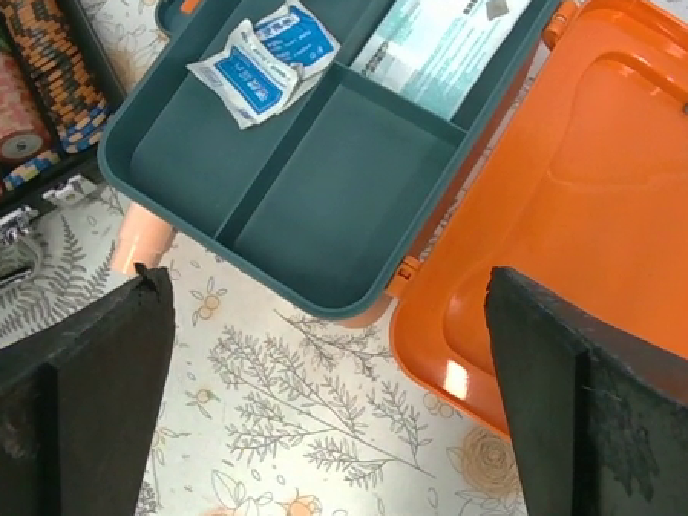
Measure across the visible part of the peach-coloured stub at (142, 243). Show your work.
True size ~ 3.1 cm
Edges: (119, 235), (166, 252)
Size in pixels = sqrt((166 - 119)**2 + (252 - 235)**2) = 50 px
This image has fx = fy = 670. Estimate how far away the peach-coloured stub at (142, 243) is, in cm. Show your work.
Distance = focal length * true size / size in pixels = 670 * 3.1 / 50 = 41.5 cm
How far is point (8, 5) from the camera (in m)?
0.459
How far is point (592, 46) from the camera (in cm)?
33.3
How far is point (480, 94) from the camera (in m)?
0.325
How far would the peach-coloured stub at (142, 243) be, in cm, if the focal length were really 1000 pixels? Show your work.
Distance = focal length * true size / size in pixels = 1000 * 3.1 / 50 = 62.0 cm
